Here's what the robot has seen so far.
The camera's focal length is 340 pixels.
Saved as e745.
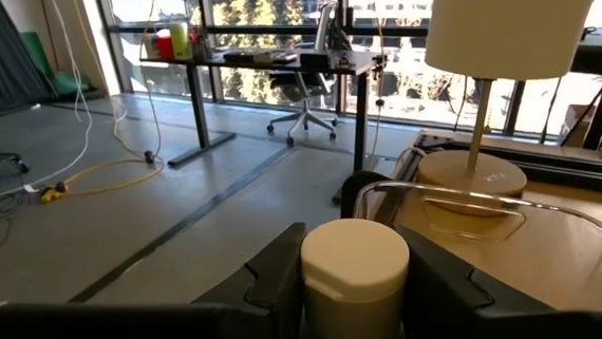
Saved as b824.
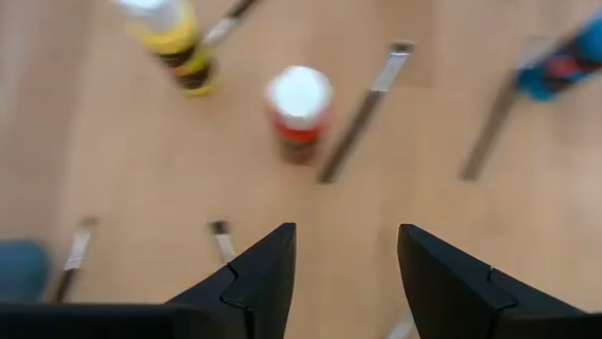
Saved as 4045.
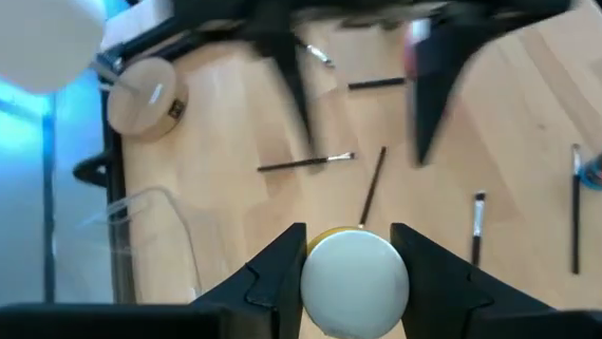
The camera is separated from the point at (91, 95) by 0.7 m.
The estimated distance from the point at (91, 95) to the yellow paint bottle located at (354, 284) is 0.8 m.
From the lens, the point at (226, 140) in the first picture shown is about 3.0 m away.
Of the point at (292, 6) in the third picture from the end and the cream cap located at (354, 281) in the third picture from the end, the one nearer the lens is the cream cap located at (354, 281) in the third picture from the end.
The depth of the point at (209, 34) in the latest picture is 0.2 m.
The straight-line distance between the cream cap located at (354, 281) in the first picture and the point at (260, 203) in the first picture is 2.0 m.
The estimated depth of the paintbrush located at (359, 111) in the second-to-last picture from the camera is 0.3 m.
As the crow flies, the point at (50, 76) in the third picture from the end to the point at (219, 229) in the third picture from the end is 3.6 m.
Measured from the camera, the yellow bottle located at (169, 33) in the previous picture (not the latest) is 0.2 m away.
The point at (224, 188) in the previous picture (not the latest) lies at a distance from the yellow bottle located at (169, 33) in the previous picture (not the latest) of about 0.1 m.
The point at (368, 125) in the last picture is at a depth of 0.5 m.
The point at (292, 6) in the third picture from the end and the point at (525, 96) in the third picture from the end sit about 2.3 m from each other.
